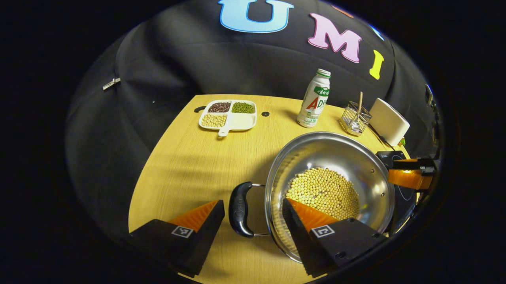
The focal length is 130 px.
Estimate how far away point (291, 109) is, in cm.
44.7
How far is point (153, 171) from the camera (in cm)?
21.3
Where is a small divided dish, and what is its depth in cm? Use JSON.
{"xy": [241, 121], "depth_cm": 33.8}
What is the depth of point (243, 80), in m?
0.506
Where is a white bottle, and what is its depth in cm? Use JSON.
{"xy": [318, 88], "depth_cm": 26.4}
